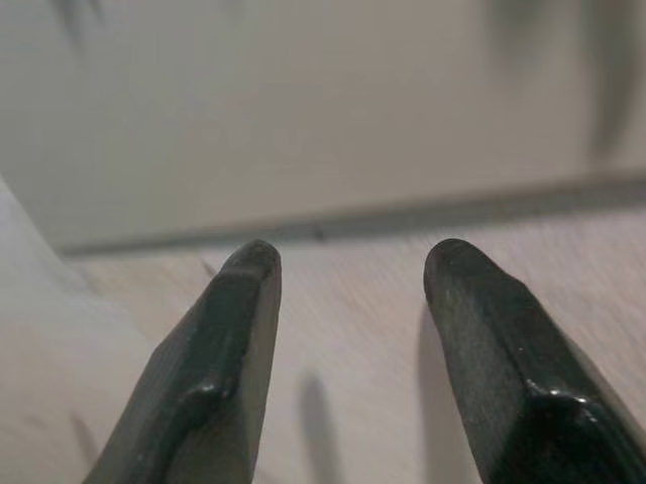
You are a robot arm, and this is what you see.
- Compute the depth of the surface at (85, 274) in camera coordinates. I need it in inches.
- 8 in
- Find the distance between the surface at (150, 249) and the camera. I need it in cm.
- 17 cm
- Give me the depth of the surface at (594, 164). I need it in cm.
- 8 cm
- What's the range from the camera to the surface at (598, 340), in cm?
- 10 cm
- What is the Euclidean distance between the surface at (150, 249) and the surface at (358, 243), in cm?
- 9 cm
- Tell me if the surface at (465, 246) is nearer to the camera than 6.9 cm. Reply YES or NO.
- NO
